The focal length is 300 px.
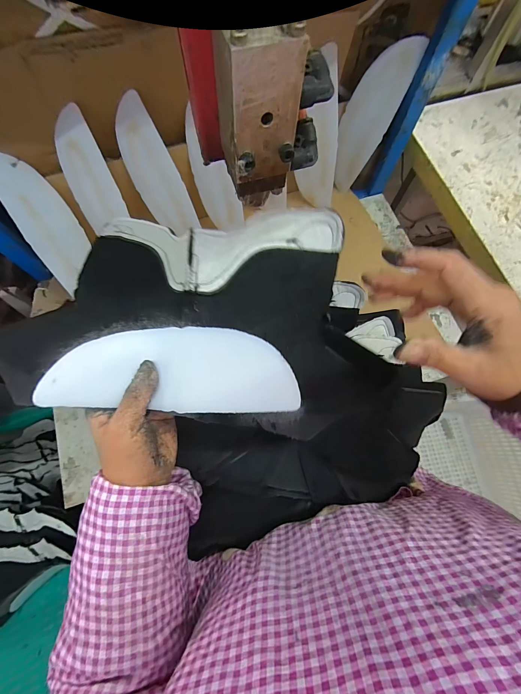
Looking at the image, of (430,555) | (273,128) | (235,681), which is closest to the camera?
(273,128)

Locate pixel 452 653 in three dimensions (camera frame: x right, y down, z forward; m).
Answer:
(0.100, 0.160, 0.156)

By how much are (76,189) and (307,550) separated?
54.1 centimetres

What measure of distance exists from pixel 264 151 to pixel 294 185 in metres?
0.432

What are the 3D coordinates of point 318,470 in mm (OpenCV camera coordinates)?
(65, 139, 338)

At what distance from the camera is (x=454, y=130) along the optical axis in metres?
0.551

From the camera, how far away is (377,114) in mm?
468

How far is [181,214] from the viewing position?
48.6 centimetres

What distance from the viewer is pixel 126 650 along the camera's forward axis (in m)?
0.231

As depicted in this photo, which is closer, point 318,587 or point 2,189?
point 318,587

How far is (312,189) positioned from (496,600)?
571 millimetres

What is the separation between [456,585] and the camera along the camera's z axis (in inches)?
7.76

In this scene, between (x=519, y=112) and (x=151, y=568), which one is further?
(x=519, y=112)

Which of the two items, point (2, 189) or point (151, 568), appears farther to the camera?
point (2, 189)

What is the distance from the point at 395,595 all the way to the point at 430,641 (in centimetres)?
3.4

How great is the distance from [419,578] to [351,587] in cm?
4.7

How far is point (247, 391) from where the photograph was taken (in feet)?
0.773

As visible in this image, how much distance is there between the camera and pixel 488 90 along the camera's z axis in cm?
58.7

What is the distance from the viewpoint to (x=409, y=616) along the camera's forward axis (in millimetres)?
183

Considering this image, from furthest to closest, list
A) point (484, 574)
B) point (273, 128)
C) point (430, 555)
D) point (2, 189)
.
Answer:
1. point (2, 189)
2. point (430, 555)
3. point (484, 574)
4. point (273, 128)

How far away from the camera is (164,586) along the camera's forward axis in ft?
0.841

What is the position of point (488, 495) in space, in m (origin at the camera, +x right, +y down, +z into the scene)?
(0.776, 0.505, 1.020)

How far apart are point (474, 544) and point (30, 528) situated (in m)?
0.687
